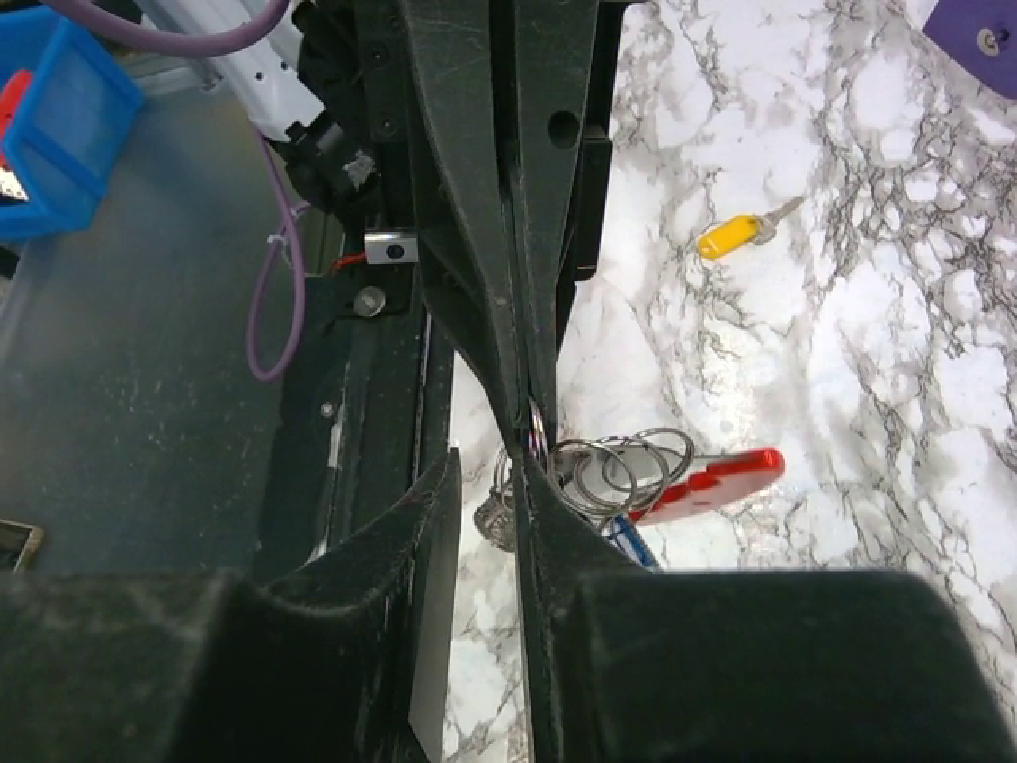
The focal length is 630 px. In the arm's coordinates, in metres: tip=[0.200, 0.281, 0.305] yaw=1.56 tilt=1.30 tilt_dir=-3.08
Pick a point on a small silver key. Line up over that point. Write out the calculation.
Small silver key: pixel (768, 221)
Spot straight below the gripper: (610, 591)
Offset right in the picture ≈ 0.140 m
Offset up in the picture ≈ 0.266 m
Picture right, in the arm's axes = (cos(yaw), sin(yaw)) = (cos(1.56), sin(1.56)) = (0.011, 1.000)
Picture up, in the arm's axes = (-sin(yaw), cos(yaw)) = (-1.000, 0.011)
Move = offset right × picture right + offset up × picture up = 0.140 × (0.011, 1.000) + 0.266 × (-1.000, 0.011) = (-0.264, 0.143) m
Goal = tip + move = (0.200, 0.281) + (-0.264, 0.143) = (-0.064, 0.424) m
Distance to move = √((-0.264)² + 0.143²) = 0.300 m
Lined up before the move (within 0.02 m)? 0.300 ≥ 0.02, so no
